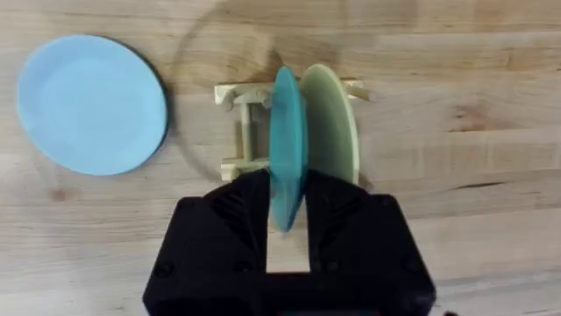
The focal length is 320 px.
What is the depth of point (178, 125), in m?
0.28
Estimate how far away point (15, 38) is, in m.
0.25
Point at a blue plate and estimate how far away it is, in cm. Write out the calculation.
Pixel: (92, 112)
Edges: (17, 105), (165, 105)
Apparent size = 165 - 17 = 148 px
Real size ≈ 11.5 cm
Depth = focal length * real size / apparent size = 320 * 11.5 / 148 = 24.9 cm
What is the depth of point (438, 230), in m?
0.34
